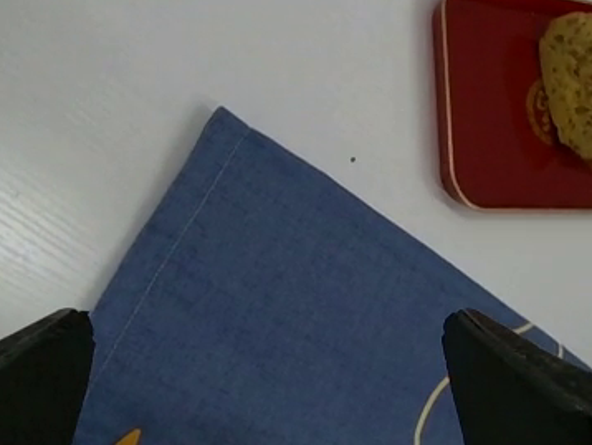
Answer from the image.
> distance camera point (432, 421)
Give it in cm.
42.6 cm from the camera.
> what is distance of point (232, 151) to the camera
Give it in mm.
About 381 mm from the camera.
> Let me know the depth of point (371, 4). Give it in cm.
It's 44.6 cm away.
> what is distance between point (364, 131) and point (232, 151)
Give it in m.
Just about 0.099 m.
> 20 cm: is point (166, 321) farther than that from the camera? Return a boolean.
True
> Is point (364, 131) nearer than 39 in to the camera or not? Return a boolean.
True
